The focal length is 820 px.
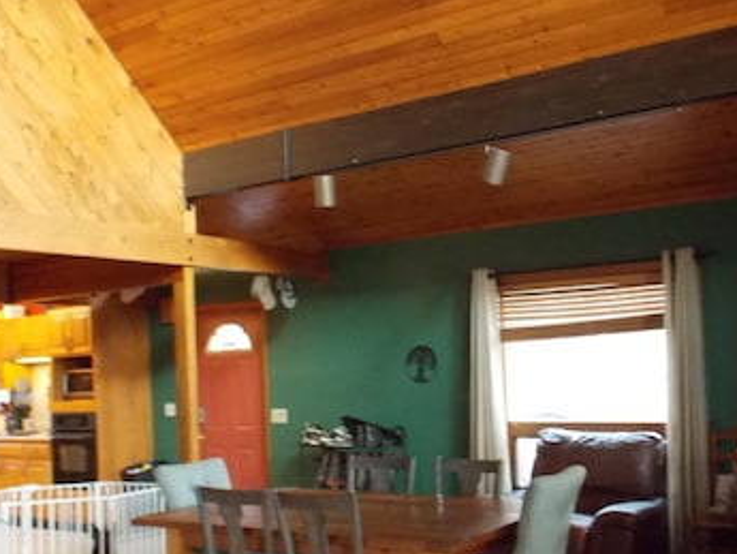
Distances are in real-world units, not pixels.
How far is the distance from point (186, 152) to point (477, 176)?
1.99 m

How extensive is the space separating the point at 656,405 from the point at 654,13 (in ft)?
8.99

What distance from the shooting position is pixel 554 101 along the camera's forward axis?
4.24 m

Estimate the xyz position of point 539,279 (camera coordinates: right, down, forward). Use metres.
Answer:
(1.24, 0.02, 5.93)

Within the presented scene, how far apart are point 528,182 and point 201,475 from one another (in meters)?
2.79

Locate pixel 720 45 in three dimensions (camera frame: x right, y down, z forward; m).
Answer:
(1.61, -1.05, 3.77)

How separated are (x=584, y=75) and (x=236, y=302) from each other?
4240 millimetres

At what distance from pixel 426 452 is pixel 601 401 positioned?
146 centimetres

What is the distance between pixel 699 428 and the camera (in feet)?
16.6

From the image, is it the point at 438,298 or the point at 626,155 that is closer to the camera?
the point at 626,155

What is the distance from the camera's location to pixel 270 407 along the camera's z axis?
286 inches

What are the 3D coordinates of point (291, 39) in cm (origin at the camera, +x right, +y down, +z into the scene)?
(-41, -130, 477)

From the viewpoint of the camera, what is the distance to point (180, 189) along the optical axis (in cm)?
582

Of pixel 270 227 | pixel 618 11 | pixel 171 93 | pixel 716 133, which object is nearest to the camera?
pixel 618 11

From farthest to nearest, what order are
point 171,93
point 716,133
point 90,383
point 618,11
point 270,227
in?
point 90,383 > point 270,227 > point 171,93 > point 716,133 > point 618,11

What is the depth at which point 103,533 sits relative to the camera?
5062 mm

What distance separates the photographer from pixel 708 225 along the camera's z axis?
5327 mm

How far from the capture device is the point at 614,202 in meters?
5.56

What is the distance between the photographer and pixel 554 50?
4204 millimetres

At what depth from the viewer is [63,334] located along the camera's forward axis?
8178mm

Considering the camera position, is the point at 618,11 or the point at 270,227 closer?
the point at 618,11

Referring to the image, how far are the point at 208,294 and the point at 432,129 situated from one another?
12.0 feet

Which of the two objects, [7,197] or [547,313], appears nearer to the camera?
[7,197]
